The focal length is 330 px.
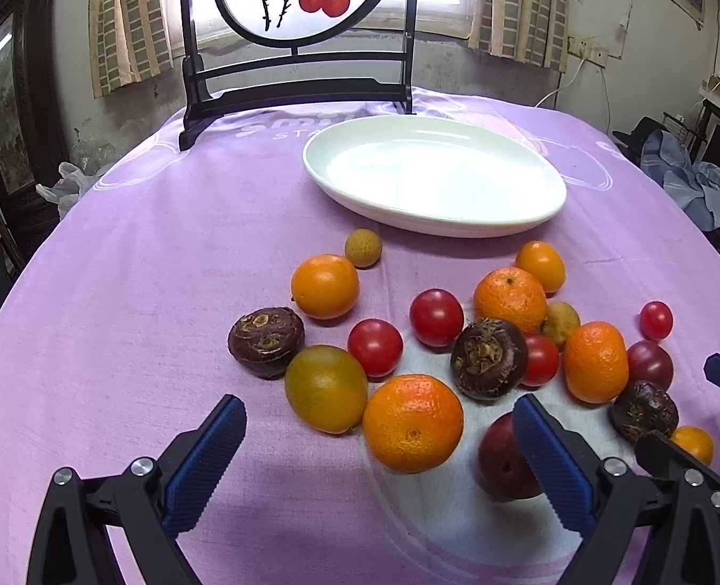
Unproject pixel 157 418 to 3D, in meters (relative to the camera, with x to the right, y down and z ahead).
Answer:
(-0.112, 0.067, 0.145)

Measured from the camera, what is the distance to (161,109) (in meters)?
0.921

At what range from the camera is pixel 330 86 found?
436 mm

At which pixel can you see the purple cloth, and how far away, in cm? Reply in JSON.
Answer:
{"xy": [144, 329], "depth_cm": 18.4}

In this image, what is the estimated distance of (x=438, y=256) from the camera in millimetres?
230

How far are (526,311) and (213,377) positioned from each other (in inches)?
6.96

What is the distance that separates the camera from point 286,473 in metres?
0.131

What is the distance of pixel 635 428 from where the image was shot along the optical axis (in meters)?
0.115

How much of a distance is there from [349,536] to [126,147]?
1479 millimetres

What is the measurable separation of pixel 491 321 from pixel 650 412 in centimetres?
10.3

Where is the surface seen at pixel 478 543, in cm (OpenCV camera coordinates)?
(5.0, 10.9, 10.4)

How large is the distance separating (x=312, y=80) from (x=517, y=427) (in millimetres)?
521

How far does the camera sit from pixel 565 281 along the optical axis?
216 millimetres

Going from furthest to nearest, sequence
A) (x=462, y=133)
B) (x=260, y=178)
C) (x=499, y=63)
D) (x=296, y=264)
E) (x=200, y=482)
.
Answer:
(x=499, y=63), (x=462, y=133), (x=260, y=178), (x=296, y=264), (x=200, y=482)

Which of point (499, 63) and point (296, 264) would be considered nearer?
point (296, 264)

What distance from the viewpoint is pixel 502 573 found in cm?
9.2

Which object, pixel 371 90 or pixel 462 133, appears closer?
pixel 462 133

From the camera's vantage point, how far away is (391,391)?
0.130 metres
